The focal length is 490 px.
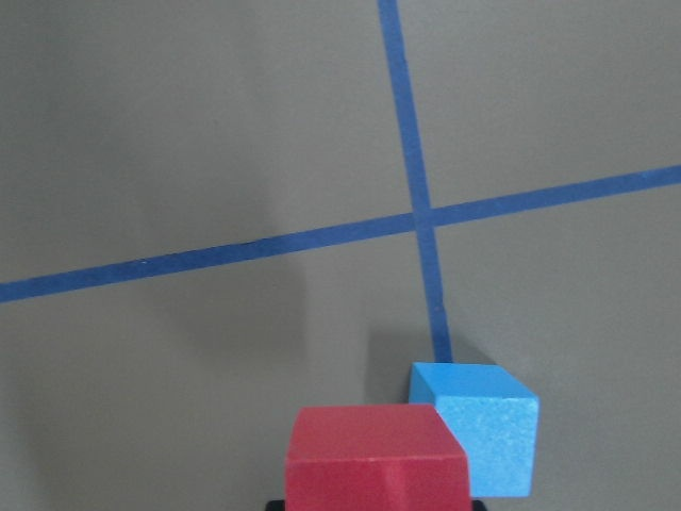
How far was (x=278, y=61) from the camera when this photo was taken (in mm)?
254

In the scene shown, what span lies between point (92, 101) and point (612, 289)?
297 mm

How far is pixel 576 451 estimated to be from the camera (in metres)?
0.286

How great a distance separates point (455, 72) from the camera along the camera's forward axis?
0.260 m

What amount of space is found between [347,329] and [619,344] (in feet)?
0.512

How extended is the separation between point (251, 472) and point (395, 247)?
14.9 centimetres

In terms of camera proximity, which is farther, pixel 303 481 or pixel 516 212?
pixel 516 212

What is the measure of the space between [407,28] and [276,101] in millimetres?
78

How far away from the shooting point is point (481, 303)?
274 mm

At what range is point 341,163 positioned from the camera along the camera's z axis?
26.2 cm

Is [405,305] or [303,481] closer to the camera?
[303,481]

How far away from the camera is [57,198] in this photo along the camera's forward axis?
0.840 ft

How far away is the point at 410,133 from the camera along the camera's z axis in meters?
0.262

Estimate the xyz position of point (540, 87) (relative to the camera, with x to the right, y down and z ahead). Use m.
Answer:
(0.107, -0.091, 0.264)

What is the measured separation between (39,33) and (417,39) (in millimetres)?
192

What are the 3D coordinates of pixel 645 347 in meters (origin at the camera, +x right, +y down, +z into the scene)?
(0.175, 0.052, 0.282)

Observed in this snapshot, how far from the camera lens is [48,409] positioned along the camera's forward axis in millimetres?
267

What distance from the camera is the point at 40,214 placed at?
256 mm

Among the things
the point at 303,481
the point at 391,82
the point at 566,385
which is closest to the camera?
the point at 303,481

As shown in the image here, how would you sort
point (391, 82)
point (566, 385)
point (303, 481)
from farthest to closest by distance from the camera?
point (566, 385)
point (391, 82)
point (303, 481)

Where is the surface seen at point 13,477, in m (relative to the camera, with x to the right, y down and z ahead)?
(-0.180, 0.121, 0.270)

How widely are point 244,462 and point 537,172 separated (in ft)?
0.747

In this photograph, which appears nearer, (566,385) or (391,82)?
(391,82)
